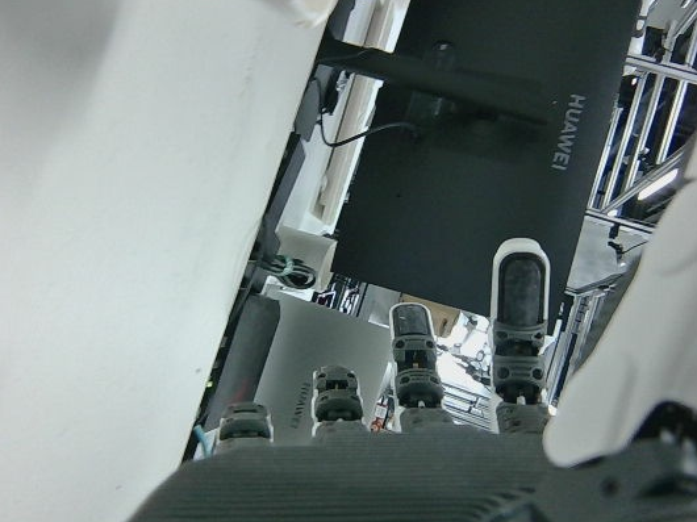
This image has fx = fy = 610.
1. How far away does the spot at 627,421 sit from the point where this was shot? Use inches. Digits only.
2.9
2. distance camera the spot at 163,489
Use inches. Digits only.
3.4
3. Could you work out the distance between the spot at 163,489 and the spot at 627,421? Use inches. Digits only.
2.5
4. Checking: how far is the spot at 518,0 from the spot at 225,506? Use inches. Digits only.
32.3
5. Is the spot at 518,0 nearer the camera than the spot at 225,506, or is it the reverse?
spot at 225,506
